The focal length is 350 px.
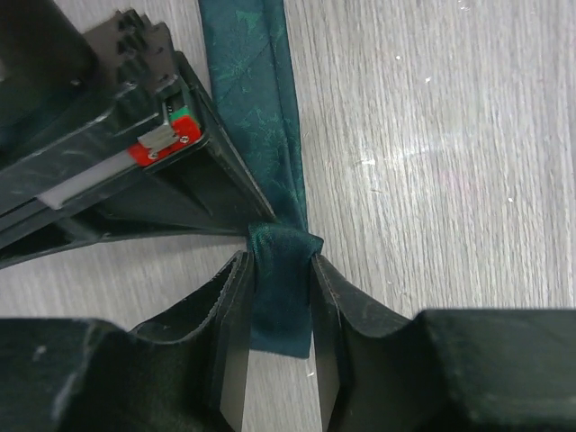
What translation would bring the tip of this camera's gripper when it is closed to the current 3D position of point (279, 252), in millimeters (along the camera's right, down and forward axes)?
(-1, -3, 7)

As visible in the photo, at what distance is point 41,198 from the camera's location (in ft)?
0.332

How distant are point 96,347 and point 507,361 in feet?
0.123

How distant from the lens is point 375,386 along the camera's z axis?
0.174ft

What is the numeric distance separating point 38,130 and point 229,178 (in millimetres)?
66

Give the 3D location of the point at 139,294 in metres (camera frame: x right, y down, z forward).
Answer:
(-0.084, 0.043, 0.198)

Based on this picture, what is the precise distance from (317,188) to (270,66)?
0.065 meters

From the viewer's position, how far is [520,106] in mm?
175

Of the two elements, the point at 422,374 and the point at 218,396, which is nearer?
the point at 422,374

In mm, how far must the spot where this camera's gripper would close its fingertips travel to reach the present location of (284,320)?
35

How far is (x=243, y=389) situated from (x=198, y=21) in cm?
17.0

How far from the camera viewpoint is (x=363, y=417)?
0.061 metres

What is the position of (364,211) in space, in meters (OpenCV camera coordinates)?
(0.040, -0.003, 0.186)

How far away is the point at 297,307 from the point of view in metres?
0.163

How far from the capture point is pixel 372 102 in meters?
0.178

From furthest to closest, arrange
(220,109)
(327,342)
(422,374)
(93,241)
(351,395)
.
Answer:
(220,109), (93,241), (327,342), (351,395), (422,374)

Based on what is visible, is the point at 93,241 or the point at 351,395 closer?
the point at 351,395

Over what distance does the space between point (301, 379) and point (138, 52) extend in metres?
0.178

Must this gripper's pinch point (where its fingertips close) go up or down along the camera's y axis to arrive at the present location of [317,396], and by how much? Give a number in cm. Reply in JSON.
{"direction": "down", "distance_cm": 8.4}

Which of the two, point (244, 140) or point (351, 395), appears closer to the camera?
point (351, 395)

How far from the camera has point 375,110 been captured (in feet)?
0.585

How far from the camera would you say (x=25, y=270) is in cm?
19.9

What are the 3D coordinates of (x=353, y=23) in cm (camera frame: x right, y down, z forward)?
(3.2, -9.6, 17.3)

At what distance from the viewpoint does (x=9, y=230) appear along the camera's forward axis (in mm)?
109

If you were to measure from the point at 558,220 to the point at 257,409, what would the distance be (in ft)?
0.635

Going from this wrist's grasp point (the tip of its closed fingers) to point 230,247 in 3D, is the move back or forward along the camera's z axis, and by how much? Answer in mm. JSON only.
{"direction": "forward", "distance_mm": 43}

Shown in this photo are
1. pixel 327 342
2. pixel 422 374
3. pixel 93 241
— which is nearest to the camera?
pixel 422 374
